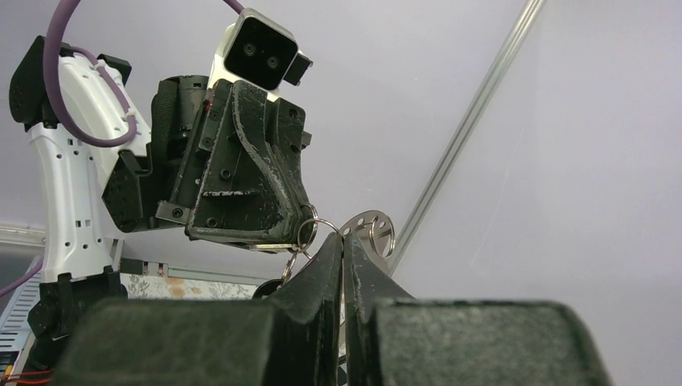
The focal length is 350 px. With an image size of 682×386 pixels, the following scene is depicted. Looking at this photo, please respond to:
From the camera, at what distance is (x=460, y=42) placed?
2.777 feet

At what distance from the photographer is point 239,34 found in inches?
8.92

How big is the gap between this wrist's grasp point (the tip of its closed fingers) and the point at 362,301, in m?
0.073

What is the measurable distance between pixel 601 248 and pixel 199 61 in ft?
2.711

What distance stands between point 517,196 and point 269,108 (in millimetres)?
730

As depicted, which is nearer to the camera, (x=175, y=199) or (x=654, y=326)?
(x=175, y=199)

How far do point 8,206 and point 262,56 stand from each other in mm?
685

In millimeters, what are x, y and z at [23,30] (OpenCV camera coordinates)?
(-494, -256, 532)

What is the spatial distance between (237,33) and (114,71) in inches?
11.02

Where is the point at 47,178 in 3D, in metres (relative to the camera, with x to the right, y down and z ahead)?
(-0.358, -0.022, 0.415)

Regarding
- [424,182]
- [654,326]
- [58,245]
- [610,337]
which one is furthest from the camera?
[424,182]

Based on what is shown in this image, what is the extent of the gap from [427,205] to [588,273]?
441mm

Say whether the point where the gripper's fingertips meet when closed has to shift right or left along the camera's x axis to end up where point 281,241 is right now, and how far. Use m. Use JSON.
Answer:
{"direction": "left", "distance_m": 0.025}

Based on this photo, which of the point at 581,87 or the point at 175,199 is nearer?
the point at 175,199

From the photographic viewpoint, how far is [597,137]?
0.684 m

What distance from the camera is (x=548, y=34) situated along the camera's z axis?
819mm

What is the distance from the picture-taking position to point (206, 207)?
0.633 feet

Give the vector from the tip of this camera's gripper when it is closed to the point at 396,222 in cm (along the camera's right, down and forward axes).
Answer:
(15.4, 5.7, 88.2)

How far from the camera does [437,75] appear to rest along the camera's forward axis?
86.4 centimetres

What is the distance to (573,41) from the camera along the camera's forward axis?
0.763m

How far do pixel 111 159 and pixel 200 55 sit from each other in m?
0.394

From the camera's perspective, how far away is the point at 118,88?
39.2 cm

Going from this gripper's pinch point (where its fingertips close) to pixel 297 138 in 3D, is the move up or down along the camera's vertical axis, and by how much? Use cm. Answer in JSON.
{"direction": "up", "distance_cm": 5.6}

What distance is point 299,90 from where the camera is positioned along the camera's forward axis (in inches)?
29.36

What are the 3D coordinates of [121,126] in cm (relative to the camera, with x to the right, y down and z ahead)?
(-22.8, -7.2, 35.3)

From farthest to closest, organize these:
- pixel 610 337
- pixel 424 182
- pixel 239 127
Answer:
pixel 424 182
pixel 610 337
pixel 239 127

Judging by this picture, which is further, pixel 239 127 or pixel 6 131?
pixel 6 131
